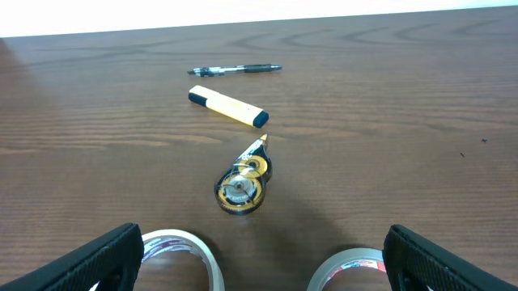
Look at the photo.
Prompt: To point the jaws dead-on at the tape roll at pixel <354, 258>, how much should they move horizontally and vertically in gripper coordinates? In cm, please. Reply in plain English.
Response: To center the tape roll at pixel <354, 258> on the tool axis, the gripper moves 7.3cm right and 9.5cm down.

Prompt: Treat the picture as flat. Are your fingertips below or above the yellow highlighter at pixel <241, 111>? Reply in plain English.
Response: The fingertips appear below the yellow highlighter at pixel <241, 111> in the picture.

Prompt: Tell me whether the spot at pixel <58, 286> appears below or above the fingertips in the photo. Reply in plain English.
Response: The spot at pixel <58, 286> appears below the fingertips in the photo.

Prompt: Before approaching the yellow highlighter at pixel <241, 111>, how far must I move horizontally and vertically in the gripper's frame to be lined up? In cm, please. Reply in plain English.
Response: The alignment correction needed for the yellow highlighter at pixel <241, 111> in the tool frame is 2.4cm left and 3.2cm down.

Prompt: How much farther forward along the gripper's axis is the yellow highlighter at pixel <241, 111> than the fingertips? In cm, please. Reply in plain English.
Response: The axial distance from the jaws to the yellow highlighter at pixel <241, 111> is 23.5cm.

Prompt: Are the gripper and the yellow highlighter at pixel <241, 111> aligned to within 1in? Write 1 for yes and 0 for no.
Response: 0

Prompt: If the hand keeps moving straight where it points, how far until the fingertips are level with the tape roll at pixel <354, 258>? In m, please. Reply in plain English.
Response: The forward distance from the fingertips along the approach axis to the tape roll at pixel <354, 258> is 0.072m.

